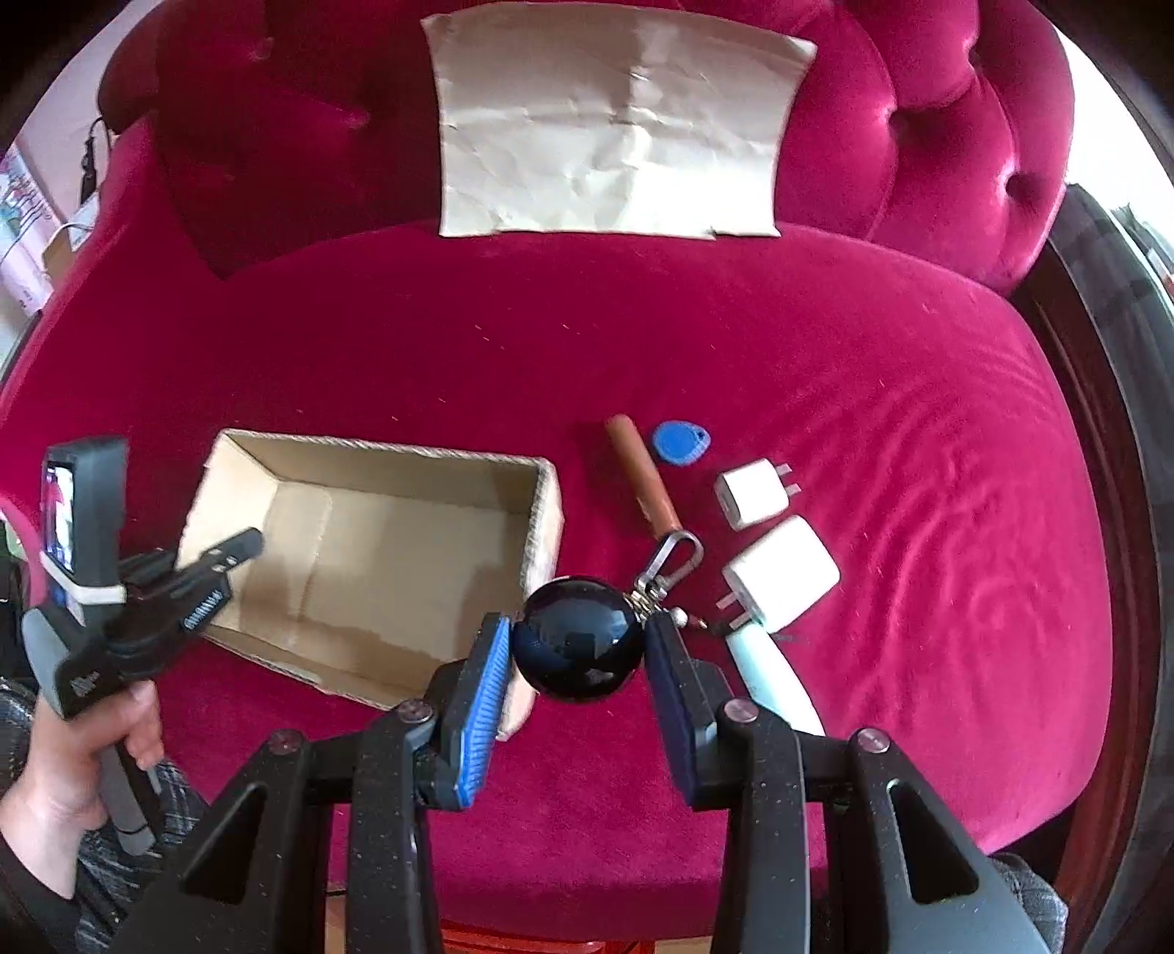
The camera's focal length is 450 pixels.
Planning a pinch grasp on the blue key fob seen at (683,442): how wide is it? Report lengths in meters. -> The blue key fob seen at (683,442): about 0.037 meters.
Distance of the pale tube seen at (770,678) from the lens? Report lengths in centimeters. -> 20.1 centimeters, roughly.
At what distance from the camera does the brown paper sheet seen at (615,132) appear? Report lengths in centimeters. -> The depth is 29.3 centimeters.
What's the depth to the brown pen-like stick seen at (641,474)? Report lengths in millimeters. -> I'd say 247 millimeters.
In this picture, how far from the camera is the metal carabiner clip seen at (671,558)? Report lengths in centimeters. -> Maybe 24.5 centimeters.
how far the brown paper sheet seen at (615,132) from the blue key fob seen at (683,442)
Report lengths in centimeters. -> Approximately 29.7 centimeters.
